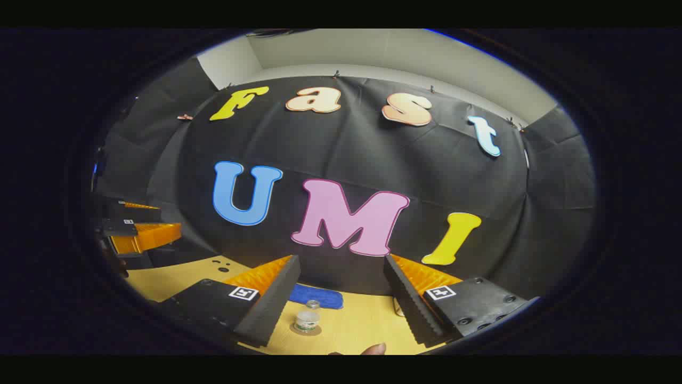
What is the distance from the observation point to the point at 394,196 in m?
0.544

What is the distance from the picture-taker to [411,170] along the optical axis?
1.731ft

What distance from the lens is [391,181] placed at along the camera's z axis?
53.9 centimetres

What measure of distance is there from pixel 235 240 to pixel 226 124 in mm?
631

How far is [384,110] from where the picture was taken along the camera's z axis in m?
0.500

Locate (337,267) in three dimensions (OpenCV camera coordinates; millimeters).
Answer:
(-18, 287, 610)

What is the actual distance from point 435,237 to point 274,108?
3.037 feet

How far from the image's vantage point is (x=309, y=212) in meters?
0.566

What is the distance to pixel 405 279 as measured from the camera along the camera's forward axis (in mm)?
94

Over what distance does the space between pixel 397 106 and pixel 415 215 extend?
492 millimetres

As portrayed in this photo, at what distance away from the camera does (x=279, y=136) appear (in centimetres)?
53.5

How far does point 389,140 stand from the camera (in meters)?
0.520

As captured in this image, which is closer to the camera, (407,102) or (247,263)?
(407,102)

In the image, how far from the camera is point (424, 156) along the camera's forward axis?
20.06 inches

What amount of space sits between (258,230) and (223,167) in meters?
0.357

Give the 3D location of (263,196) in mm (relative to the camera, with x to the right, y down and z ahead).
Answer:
(-297, -36, 565)

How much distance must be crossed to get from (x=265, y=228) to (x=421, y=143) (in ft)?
2.335

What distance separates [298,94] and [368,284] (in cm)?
100.4

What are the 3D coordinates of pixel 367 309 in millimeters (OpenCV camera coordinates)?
(128, 571, 608)
